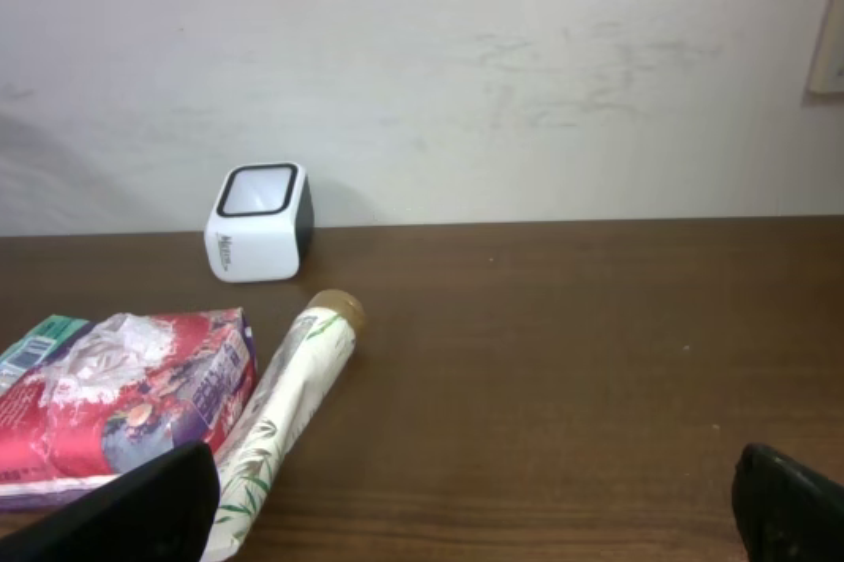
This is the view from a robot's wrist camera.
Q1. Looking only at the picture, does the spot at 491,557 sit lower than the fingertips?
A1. yes

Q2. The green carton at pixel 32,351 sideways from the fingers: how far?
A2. 29.7 centimetres left

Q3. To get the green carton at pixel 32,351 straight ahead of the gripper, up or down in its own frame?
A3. down

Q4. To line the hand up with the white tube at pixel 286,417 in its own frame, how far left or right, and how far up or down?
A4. 10.5 centimetres left / 12.0 centimetres down

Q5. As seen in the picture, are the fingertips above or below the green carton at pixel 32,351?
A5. below

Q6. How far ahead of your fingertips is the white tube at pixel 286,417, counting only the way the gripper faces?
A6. 16.1 centimetres

